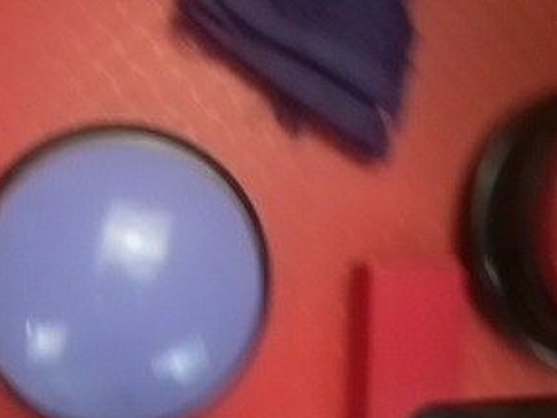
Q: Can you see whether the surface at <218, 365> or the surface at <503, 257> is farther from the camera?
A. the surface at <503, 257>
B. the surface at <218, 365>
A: A
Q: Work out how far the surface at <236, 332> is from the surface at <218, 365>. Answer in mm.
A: 9 mm.
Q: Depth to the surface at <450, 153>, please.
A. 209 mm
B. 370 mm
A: A
